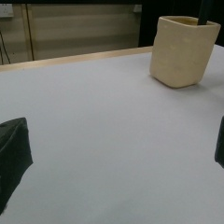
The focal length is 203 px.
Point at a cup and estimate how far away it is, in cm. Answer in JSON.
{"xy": [183, 50], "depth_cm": 32.3}
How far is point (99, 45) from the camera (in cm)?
167.1
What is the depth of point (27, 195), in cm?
17.8
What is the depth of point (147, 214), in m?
0.170
